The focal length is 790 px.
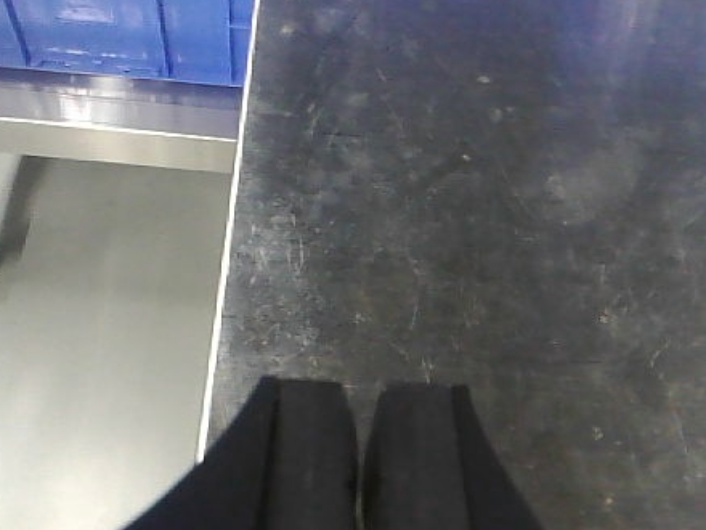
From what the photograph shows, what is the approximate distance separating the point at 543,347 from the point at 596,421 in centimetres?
2.9

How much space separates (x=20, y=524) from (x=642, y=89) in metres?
0.939

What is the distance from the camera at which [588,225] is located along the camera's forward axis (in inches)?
11.60

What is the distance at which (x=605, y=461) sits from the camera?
0.819ft

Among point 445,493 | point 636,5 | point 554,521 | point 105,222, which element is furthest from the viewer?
point 105,222

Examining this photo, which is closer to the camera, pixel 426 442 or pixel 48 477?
pixel 426 442

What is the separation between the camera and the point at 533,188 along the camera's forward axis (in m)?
0.301

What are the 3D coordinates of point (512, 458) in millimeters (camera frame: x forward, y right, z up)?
(247, 49, -59)

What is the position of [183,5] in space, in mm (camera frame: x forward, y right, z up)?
(733, -156, 239)

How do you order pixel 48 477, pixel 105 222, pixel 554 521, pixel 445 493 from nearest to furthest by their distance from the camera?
pixel 445 493 < pixel 554 521 < pixel 48 477 < pixel 105 222

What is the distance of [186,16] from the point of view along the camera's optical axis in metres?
0.747

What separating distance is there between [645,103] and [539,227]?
0.267ft

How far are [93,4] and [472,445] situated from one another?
0.731 metres

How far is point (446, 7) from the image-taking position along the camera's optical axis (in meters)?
0.347

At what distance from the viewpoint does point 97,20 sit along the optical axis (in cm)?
75.3

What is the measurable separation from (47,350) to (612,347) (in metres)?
0.996

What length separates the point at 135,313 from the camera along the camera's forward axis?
1159 millimetres

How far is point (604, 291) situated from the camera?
0.281m

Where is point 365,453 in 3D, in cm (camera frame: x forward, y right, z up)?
(11.6, 0.2, -2.7)

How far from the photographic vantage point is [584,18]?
13.83 inches

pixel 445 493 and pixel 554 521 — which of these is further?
pixel 554 521

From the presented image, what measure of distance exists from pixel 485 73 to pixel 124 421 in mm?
879

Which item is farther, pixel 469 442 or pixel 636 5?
pixel 636 5
